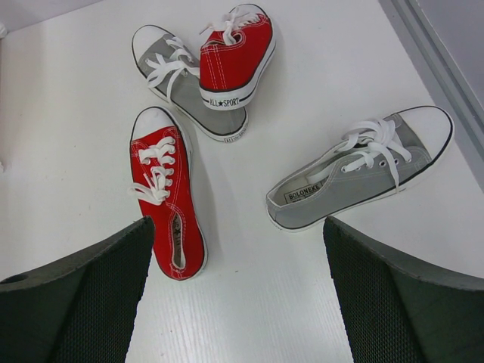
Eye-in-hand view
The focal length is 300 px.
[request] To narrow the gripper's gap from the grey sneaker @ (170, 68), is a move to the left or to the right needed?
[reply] left
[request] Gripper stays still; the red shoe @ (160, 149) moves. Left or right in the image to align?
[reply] right
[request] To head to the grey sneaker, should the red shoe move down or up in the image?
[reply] up
